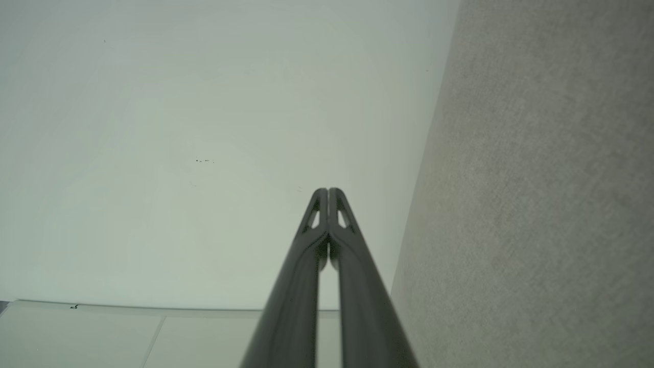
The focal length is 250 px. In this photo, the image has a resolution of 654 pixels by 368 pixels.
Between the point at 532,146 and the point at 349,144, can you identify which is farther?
the point at 349,144

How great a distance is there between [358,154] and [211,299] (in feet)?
2.421

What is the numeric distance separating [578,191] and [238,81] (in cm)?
56.2

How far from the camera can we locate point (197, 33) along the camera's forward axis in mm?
483

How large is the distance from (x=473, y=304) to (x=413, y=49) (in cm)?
46.0

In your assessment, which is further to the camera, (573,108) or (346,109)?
(346,109)

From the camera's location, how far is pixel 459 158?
266 millimetres

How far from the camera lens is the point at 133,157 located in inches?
24.09

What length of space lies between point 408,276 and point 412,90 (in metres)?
0.379

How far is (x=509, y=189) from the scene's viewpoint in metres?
0.188

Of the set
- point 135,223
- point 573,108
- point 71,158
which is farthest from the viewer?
point 135,223

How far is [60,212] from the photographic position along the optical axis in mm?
679

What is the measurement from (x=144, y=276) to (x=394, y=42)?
1.005m

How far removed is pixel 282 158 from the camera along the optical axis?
628 mm

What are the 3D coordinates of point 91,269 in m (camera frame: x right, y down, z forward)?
(-0.791, 0.301, 0.806)

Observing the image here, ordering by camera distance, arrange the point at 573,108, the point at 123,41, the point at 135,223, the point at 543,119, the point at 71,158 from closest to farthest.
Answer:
the point at 573,108 → the point at 543,119 → the point at 123,41 → the point at 71,158 → the point at 135,223

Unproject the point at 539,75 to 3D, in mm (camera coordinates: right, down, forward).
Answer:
(143, -70, 160)

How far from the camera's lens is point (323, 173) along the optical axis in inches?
25.54

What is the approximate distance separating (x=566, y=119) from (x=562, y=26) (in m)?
0.057

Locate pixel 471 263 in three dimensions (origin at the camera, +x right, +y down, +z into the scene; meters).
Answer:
(0.142, 0.081, 0.239)

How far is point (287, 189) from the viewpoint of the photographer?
0.667 metres

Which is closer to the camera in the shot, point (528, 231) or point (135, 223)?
point (528, 231)

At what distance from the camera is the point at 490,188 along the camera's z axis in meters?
0.211
